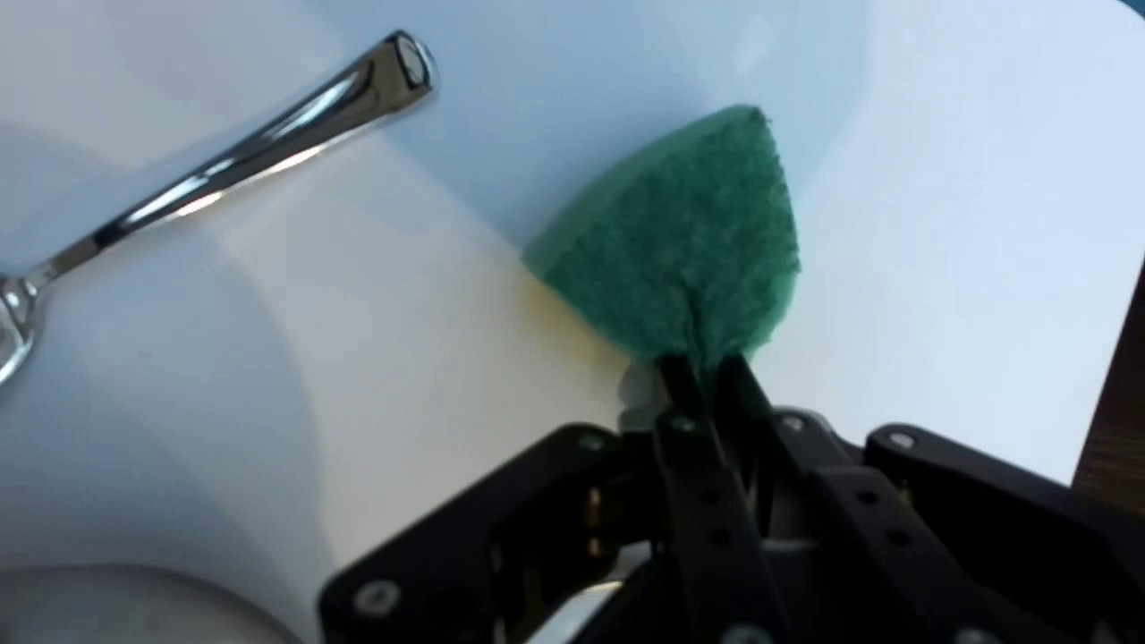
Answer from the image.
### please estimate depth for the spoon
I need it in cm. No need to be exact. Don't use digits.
sixteen centimetres

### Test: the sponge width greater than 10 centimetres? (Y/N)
N

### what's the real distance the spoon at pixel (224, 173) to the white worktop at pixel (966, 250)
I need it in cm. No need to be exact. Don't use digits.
twenty centimetres

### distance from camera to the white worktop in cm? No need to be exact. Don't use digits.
nineteen centimetres

